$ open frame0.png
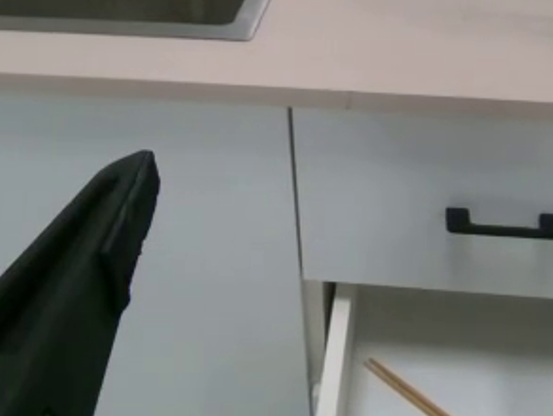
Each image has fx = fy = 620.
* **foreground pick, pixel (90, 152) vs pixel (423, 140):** Pixel (423, 140)
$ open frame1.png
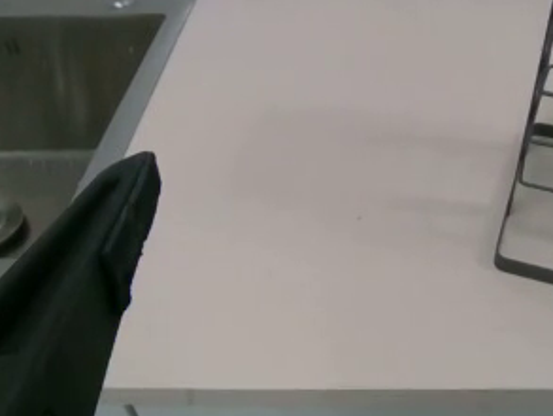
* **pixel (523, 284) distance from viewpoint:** 35.8 cm
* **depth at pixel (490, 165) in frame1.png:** 43.6 cm
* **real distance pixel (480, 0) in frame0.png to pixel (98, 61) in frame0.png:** 33.0 cm
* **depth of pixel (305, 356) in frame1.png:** 34.2 cm
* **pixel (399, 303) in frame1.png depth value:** 36.0 cm
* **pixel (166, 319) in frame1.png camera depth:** 37.2 cm
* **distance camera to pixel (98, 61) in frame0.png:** 49.7 cm
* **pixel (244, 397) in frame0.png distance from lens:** 75.9 cm
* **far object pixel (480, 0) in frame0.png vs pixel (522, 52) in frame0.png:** Pixel (480, 0) in frame0.png
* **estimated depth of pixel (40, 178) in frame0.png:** 57.9 cm
